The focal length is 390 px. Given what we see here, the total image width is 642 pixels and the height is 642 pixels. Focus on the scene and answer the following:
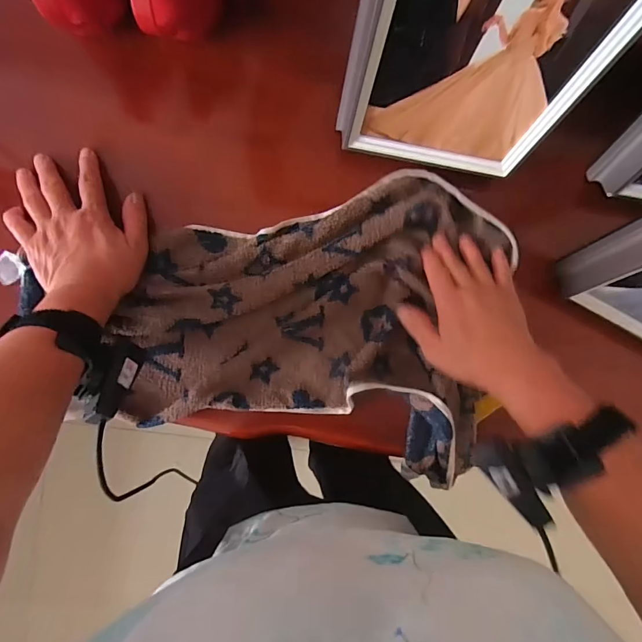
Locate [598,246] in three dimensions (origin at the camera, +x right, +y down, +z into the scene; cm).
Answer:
(24.8, -6.7, 35.3)

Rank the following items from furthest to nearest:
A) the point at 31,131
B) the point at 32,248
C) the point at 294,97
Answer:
the point at 294,97 → the point at 31,131 → the point at 32,248

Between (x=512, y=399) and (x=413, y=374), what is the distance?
109 mm

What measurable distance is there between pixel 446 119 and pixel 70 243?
1.107 ft

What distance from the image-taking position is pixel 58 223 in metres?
0.341

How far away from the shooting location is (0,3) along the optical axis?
377 millimetres

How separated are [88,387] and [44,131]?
303 mm

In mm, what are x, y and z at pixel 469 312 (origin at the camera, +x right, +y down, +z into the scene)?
(122, -7, 326)

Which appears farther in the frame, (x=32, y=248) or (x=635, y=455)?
(x=32, y=248)

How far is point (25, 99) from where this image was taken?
1.361 ft

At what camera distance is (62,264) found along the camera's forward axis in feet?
1.102

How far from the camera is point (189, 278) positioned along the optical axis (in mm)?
379

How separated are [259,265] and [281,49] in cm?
29.3

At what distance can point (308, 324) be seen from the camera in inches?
15.38

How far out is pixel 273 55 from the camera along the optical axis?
47.8 centimetres

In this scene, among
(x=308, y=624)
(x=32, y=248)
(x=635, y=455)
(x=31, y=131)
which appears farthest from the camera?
(x=31, y=131)

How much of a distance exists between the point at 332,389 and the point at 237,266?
0.504 feet

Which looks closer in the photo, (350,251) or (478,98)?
(478,98)

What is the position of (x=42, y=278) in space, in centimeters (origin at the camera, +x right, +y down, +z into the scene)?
(-24.3, -3.7, 34.4)

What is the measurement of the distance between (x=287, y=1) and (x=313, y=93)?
10.1 cm

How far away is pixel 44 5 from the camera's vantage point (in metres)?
0.283

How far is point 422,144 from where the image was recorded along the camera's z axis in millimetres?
362

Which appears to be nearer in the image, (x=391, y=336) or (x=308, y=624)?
(x=308, y=624)
